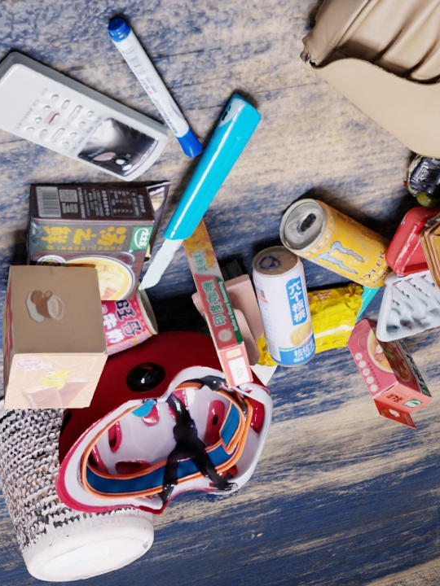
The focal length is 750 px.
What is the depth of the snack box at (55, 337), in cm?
66.0
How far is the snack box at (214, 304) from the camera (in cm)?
70.4
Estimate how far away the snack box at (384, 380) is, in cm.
100.2
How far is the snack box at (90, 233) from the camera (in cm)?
68.1
